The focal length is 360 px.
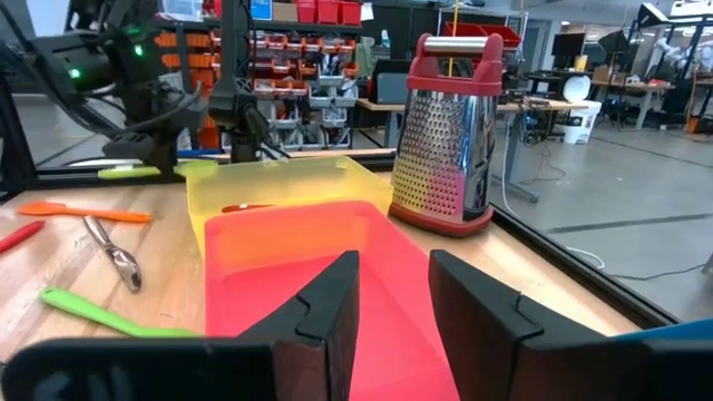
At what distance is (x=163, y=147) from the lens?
23.55 inches

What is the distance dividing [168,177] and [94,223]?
0.180m

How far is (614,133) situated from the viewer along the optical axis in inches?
206.87

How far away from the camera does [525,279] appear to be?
1.367ft

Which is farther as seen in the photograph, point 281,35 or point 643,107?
point 643,107

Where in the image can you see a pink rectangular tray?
[324,262]

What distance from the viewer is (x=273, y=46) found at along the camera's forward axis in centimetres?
207.6

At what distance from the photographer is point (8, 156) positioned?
578 millimetres

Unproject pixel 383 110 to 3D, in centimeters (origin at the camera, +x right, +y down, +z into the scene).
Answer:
(16.5, -60.0, 239.0)

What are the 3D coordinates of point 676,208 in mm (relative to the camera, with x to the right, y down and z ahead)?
(2575, 61, 2892)

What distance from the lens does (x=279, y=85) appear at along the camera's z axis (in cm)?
219.7

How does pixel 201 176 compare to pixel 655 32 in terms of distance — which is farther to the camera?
pixel 655 32

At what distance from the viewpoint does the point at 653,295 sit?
1.808 m

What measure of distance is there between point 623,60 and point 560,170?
2.531 m

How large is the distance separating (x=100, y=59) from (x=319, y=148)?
189.9 cm

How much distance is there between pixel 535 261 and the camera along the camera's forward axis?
453 mm

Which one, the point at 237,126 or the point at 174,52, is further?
the point at 174,52

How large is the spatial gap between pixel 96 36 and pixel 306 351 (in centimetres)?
55.5
